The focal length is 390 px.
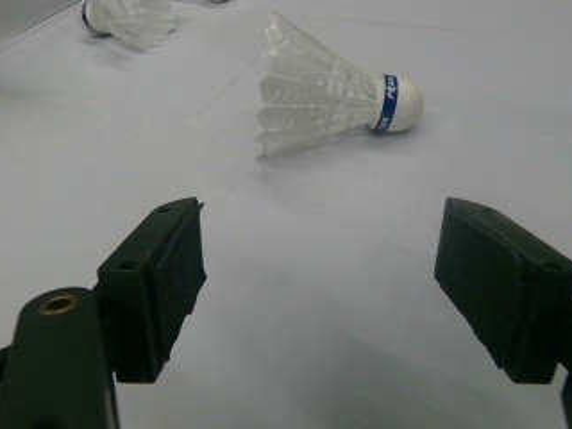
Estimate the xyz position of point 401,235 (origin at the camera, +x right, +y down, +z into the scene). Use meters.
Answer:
(0.046, 0.008, 0.154)

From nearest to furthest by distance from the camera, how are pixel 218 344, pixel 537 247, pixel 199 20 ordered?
pixel 537 247 < pixel 218 344 < pixel 199 20

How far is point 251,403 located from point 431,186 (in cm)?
11.3

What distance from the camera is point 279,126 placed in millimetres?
170

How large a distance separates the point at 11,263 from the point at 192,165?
91 mm

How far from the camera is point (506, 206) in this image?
0.512 feet

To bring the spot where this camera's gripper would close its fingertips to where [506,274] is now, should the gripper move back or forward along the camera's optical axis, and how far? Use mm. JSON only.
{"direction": "back", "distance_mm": 39}

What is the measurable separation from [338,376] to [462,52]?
21.0 cm

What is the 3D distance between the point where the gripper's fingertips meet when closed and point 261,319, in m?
0.04

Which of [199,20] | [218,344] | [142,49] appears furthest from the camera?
[199,20]

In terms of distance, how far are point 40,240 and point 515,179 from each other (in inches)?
8.42

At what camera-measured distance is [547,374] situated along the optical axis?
7.2 centimetres

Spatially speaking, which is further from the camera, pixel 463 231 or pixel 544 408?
pixel 544 408

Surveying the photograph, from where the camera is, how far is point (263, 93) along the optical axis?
0.521 feet

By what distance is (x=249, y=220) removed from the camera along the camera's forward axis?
0.555 ft

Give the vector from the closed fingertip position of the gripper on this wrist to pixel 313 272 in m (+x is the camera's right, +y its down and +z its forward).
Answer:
(0.001, 0.016, 0.035)

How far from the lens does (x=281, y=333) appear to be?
0.438ft

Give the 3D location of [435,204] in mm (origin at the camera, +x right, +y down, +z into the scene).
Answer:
(62, -4, 162)

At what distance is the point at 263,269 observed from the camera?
15.2 centimetres

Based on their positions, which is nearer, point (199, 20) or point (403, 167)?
point (403, 167)

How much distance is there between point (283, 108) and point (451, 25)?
17.0 cm

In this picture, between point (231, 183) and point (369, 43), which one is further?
point (369, 43)

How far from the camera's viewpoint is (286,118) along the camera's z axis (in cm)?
16.8

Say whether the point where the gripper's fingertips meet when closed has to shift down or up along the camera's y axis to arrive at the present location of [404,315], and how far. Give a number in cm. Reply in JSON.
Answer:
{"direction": "down", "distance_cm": 2.8}

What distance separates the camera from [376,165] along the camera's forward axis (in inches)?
7.12

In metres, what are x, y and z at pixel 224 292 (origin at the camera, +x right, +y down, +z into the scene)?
(-0.023, 0.029, 0.147)

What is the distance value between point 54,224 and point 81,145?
0.199 feet
